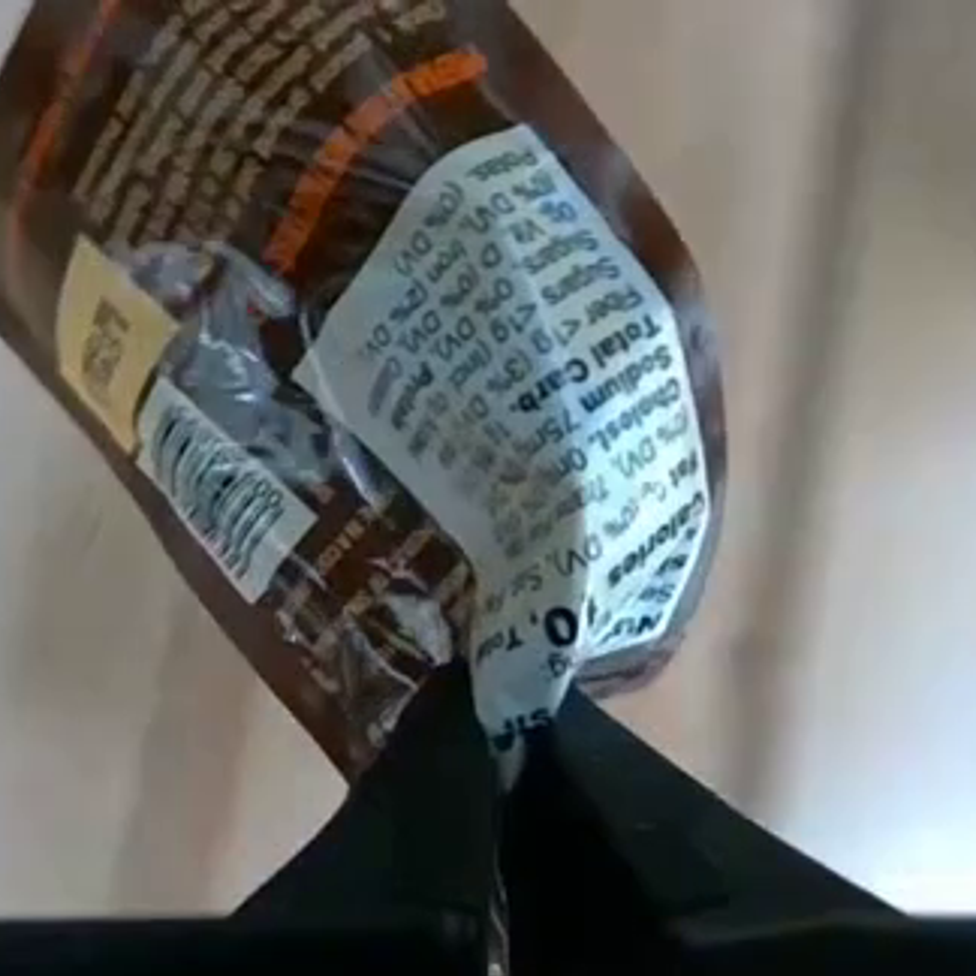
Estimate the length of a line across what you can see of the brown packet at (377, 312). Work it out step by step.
Physical size: about 7.1 cm
Edge pixels: (135, 499), (608, 135)
Size in the image = sqrt((608 - 135)^2 + (499 - 135)^2) = 597 px
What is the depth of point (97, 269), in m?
0.121
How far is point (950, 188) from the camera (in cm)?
40.7
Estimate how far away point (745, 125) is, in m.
0.366
